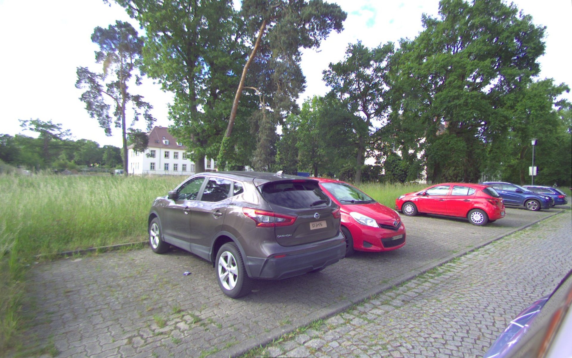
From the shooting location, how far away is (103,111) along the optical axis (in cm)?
4105

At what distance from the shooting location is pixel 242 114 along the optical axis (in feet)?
99.8

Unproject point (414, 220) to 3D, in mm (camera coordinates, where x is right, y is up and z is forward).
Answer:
(4915, -1589, 10967)

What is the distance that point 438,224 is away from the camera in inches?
403

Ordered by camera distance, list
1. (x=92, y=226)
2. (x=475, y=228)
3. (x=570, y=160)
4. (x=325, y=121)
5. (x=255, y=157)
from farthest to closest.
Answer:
(x=570, y=160)
(x=325, y=121)
(x=255, y=157)
(x=475, y=228)
(x=92, y=226)

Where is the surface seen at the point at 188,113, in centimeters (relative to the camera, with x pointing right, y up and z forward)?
(-940, 599, 2976)

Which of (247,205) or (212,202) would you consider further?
(212,202)

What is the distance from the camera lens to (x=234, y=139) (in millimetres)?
30431

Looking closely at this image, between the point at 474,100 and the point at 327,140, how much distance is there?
17.1 metres

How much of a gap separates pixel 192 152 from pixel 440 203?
2485 centimetres

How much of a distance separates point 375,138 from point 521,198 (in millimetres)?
22505

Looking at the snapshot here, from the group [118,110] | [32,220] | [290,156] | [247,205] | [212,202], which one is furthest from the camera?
[290,156]

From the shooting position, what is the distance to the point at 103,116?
135 feet

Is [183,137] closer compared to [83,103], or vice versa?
[183,137]

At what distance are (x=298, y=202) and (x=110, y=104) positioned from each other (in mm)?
45472

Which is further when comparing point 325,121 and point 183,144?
point 325,121

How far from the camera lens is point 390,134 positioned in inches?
1333

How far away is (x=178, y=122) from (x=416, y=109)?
3269 centimetres

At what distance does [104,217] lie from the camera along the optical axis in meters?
6.72

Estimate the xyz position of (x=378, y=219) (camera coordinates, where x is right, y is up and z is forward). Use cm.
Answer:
(185, -81, 568)

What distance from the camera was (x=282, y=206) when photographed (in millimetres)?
3597

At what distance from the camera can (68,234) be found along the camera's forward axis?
5.90 metres

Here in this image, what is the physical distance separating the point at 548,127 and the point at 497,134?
4099 cm
